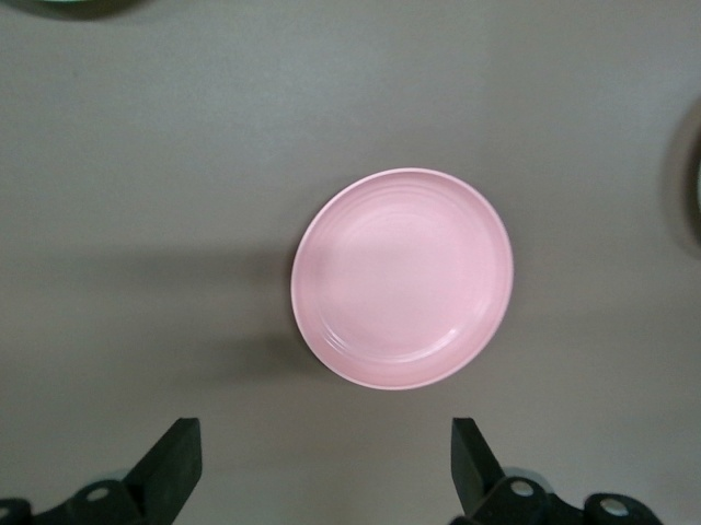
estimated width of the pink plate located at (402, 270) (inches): 8
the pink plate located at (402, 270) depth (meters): 0.38
